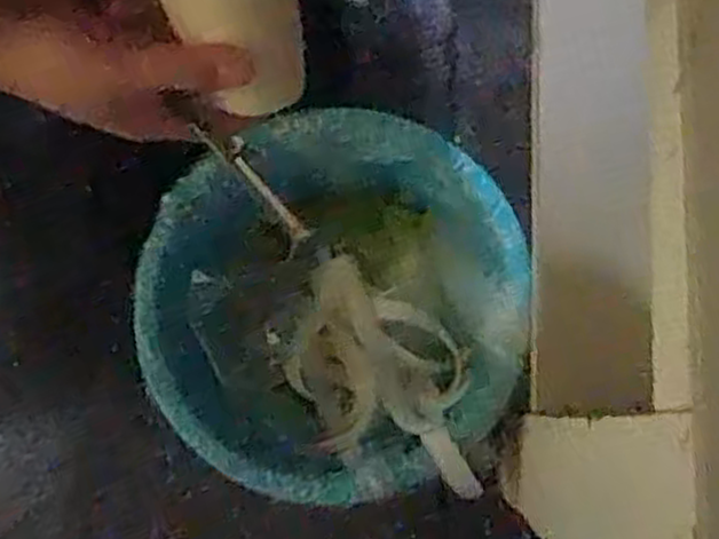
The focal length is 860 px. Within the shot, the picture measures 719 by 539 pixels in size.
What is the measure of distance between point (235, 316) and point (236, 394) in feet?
0.21

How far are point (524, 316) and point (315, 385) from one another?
18.5 cm

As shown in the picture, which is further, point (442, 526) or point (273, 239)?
point (273, 239)

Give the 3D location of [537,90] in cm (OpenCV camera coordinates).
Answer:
(14.2, -14.2, 67.2)

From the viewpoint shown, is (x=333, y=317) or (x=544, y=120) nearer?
(x=544, y=120)

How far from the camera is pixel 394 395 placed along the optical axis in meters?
0.72

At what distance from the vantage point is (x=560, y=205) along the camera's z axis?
657 mm

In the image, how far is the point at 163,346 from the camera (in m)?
0.70

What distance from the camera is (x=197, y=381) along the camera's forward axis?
698 millimetres

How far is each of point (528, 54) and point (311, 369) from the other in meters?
0.31

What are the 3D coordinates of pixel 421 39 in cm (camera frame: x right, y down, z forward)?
(5.0, -18.4, 68.2)

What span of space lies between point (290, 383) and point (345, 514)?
0.11 m

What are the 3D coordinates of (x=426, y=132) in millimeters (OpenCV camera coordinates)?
(54, -112, 695)

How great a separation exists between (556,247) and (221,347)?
0.28 m

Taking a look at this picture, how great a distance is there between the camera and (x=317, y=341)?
740 mm

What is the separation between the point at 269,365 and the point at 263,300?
0.184 ft

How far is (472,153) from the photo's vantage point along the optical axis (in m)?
0.69

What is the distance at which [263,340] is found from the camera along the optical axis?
72.8cm

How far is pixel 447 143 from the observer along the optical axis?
695 millimetres

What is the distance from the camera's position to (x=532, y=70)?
2.215ft
